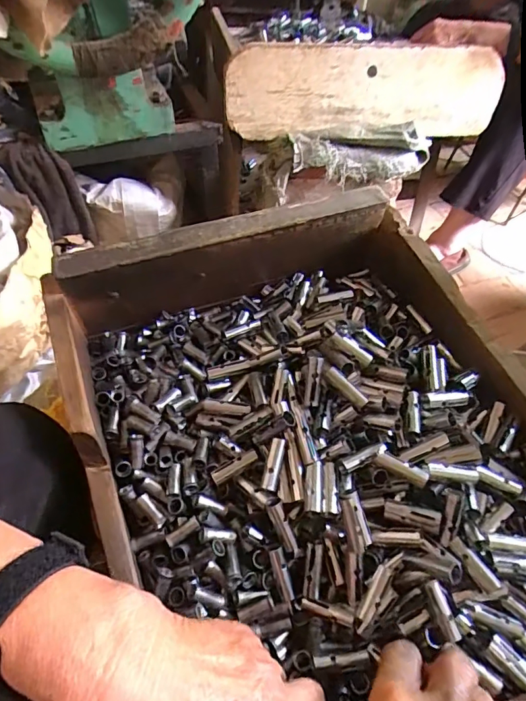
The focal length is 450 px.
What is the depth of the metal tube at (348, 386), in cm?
34.1
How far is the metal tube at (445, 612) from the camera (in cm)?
28.9
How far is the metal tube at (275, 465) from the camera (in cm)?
32.6
